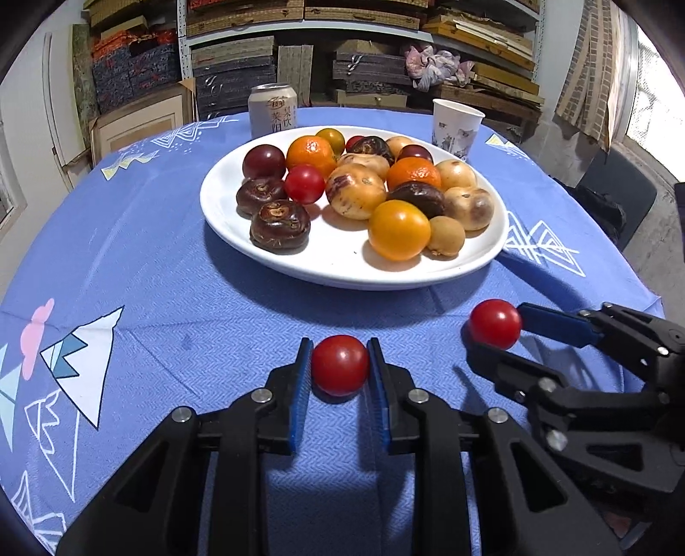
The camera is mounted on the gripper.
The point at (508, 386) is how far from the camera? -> Around 8.7 centimetres
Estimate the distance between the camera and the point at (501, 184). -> Around 28.8 centimetres
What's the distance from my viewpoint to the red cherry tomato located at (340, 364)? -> Around 10.6 centimetres
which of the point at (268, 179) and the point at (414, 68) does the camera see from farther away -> The point at (414, 68)
